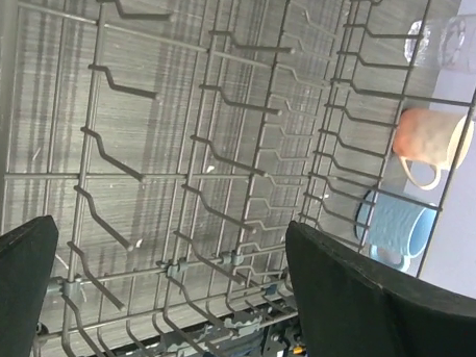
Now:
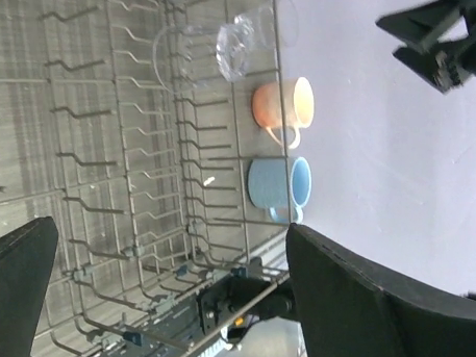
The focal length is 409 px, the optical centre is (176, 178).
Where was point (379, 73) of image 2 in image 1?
out of view
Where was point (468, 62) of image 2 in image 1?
moved
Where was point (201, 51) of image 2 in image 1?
[371, 54]
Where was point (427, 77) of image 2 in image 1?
out of view
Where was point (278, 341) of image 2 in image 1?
out of view
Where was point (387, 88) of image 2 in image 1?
out of view
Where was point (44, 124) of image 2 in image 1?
[188, 97]
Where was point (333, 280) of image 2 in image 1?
on the gripper
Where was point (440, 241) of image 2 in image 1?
out of view
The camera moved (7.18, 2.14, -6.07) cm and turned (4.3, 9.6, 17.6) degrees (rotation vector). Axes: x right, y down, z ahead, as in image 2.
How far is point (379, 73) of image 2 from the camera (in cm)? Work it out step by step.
In image 1: out of view, so can't triangulate
Depth by eye ≈ 78.9 cm
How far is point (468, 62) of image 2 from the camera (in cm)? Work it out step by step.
In image 1: it moved, so can't triangulate
Depth by eye ≈ 45.0 cm
